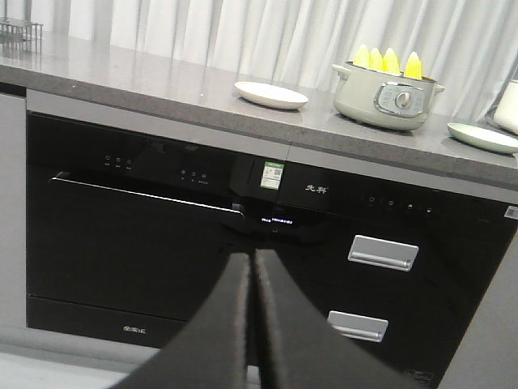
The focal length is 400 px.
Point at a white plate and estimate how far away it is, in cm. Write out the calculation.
Position in the image: (269, 99)
Endpoints: (236, 87), (304, 103)
Size in the image = √((304 - 236)² + (103 - 87)²) = 70 px
Physical size ≈ 17.4 cm
Distance = focal length · physical size / size in the image = 400 · 17.4 / 70 = 99.4 cm
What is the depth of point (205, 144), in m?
0.915
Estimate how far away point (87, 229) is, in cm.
98.8
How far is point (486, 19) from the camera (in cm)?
138.2
